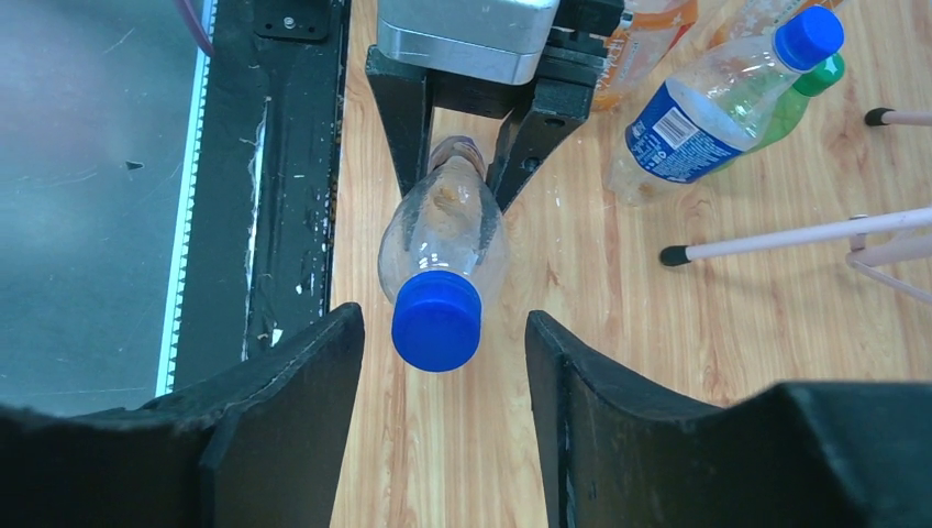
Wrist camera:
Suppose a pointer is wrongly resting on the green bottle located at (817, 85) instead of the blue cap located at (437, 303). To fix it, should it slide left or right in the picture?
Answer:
Left
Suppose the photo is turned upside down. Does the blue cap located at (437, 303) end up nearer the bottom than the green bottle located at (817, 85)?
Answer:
No
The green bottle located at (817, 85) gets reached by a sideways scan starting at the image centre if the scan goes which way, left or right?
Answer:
Right
